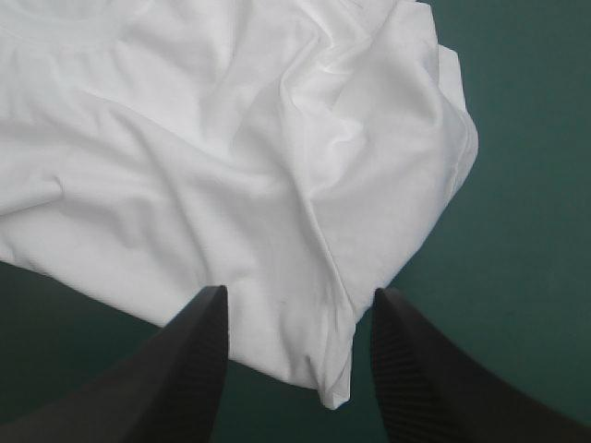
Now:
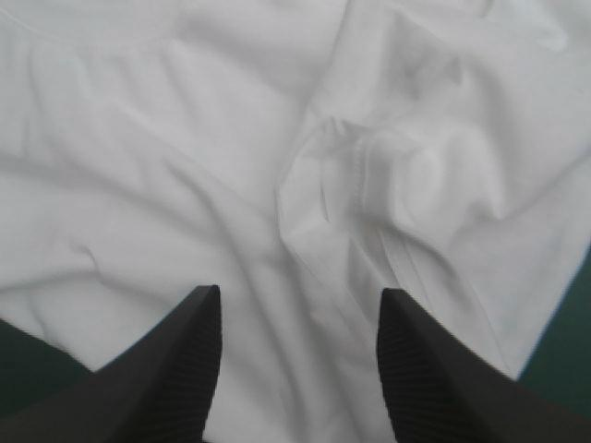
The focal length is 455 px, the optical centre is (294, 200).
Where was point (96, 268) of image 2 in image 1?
[58, 198]
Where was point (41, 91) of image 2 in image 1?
[20, 78]
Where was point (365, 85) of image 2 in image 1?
[246, 66]
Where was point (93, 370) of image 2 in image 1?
[52, 278]
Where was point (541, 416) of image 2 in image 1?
on the gripper
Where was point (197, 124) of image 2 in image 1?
[136, 94]
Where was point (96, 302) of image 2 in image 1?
[57, 225]
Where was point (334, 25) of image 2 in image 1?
[225, 31]
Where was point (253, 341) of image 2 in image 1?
[176, 237]
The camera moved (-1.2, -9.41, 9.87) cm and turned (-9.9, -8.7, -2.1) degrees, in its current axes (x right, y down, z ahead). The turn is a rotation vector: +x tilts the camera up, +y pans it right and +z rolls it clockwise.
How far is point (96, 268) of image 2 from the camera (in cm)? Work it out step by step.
Match in image 1: (58, 198)
Lens distortion: small
Without the rotation = (58, 198) rotated by (9.9, 8.7, 2.1) degrees = (138, 114)
Shift in y = 114 - 268 = -154 px
Pixels from centre = 114 - 200 = -86 px
Depth = (focal length * move down - pixels from centre * move ahead) / shift = (455 * (-9.41) - (-86) * 9.87) / (-154) = (-4281.55 - (-848.82)) / (-154) = -3432.73 / (-154) = 22.3 cm
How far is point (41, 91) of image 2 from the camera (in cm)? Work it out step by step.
Match in image 1: (20, 78)
Lens distortion: small
Without the rotation = (20, 78) rotated by (9.9, 8.7, 2.1) degrees = (99, -7)
Shift in y = -7 - 91 = -98 px
Pixels from centre = -7 - 200 = -207 px
Depth = (focal length * move down - pixels from centre * move ahead) / shift = (455 * (-9.41) - (-207) * 9.87) / (-98) = (-4281.55 - (-2043.09)) / (-98) = -2238.46 / (-98) = 22.8 cm
